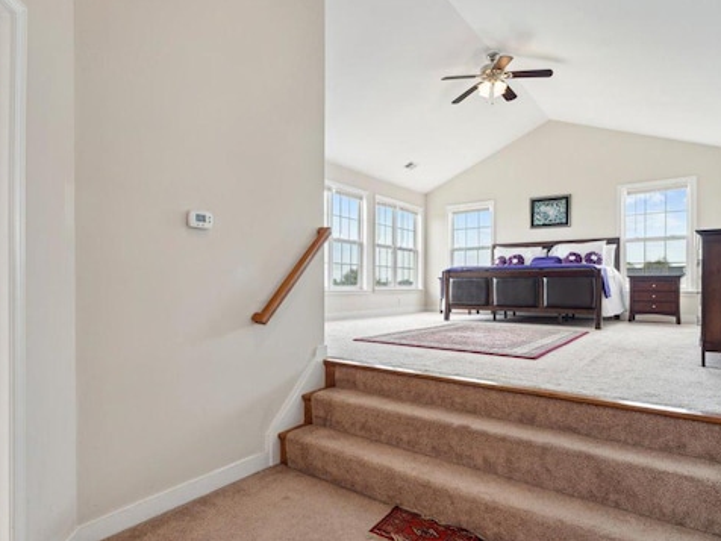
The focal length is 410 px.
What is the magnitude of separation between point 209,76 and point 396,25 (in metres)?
3.00

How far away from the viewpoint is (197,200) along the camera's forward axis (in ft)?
6.24

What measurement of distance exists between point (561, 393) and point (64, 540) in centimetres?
216

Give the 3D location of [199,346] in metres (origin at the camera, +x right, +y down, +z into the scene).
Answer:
(-0.79, 0.37, 1.89)

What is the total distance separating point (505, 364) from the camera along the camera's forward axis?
2.87 m

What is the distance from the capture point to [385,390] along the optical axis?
249 centimetres

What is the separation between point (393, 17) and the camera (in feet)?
13.8

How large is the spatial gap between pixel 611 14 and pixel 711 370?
9.62ft

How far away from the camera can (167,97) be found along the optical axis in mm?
1788

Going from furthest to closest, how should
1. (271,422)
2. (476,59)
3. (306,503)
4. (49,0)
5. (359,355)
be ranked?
(476,59) > (359,355) > (271,422) > (306,503) > (49,0)

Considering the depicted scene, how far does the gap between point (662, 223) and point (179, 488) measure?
294 inches

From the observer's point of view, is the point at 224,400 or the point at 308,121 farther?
the point at 308,121

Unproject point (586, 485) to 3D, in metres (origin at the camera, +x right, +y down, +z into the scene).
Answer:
(0.89, 0.86, 1.72)

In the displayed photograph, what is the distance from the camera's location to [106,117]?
5.11 ft

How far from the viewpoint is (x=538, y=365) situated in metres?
2.85

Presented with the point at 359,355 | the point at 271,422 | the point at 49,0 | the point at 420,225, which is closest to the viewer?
the point at 49,0

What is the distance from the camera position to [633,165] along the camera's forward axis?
6.87 meters

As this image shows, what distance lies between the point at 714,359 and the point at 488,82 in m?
3.51

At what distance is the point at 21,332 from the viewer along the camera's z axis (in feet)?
3.94

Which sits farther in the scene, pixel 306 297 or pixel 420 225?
pixel 420 225

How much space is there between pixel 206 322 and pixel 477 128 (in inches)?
246

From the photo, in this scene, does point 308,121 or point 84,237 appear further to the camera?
point 308,121

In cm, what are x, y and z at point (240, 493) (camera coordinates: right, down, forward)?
(-60, 110, 194)
